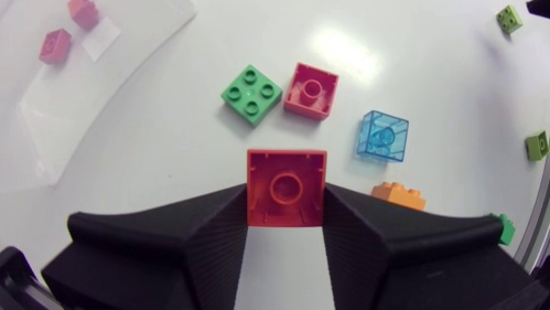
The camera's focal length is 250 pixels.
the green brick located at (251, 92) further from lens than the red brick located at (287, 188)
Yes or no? yes
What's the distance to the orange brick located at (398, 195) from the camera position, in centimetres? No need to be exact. 15 cm
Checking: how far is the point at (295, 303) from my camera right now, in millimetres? 176 mm
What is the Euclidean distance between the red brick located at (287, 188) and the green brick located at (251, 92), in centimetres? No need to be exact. 8 cm
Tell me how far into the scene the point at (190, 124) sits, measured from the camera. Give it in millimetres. 184 mm
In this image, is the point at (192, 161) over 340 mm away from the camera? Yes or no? no
